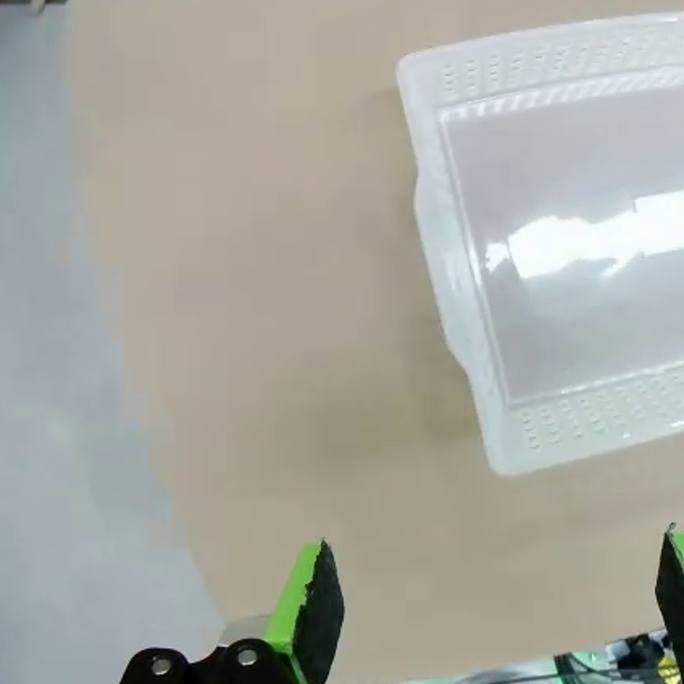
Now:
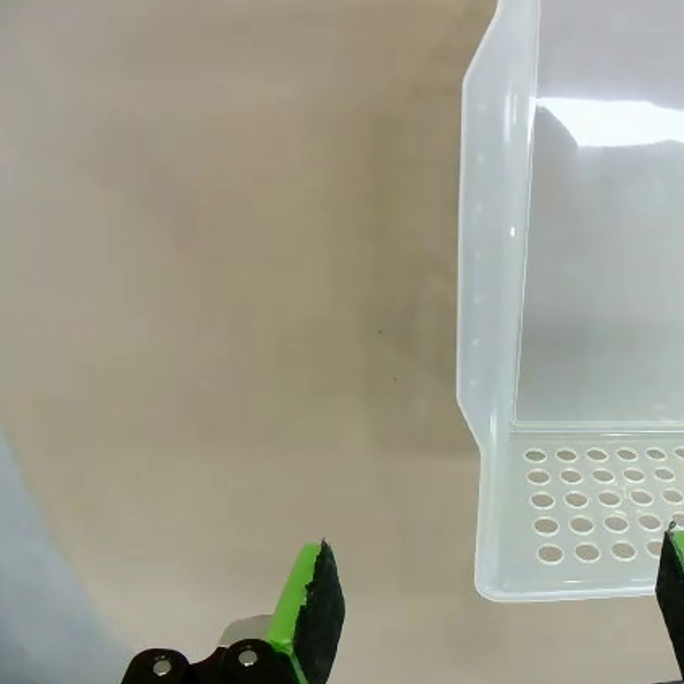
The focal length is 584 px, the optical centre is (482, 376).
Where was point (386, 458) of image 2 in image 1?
[439, 447]
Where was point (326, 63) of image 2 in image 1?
[353, 222]
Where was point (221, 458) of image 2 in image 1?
[335, 475]
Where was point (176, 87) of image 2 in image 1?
[273, 251]
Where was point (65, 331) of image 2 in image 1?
[220, 412]
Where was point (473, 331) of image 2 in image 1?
[448, 312]
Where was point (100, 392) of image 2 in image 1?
[248, 449]
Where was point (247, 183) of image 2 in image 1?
[325, 295]
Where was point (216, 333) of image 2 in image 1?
[321, 388]
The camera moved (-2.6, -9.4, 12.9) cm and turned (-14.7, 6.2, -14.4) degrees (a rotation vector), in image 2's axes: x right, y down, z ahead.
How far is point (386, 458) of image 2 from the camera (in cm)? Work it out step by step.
Match in image 1: (439, 447)
Lens distortion: small
Without the rotation = (439, 447) rotated by (14.7, -6.2, 14.4) degrees = (377, 276)
Shift in y = 276 - 458 = -182 px
Pixels from centre = 276 - 376 = -100 px
Depth = (focal length * move down - pixels from centre * move ahead) / shift = (584 * (-9.4) - (-100) * 12.9) / (-182) = (-5489.6 - (-1290)) / (-182) = -4199.6 / (-182) = 23.1 cm
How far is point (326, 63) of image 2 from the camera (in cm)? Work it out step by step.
Match in image 1: (353, 222)
Lens distortion: too large to triangulate
Depth by eye ≈ 16.1 cm
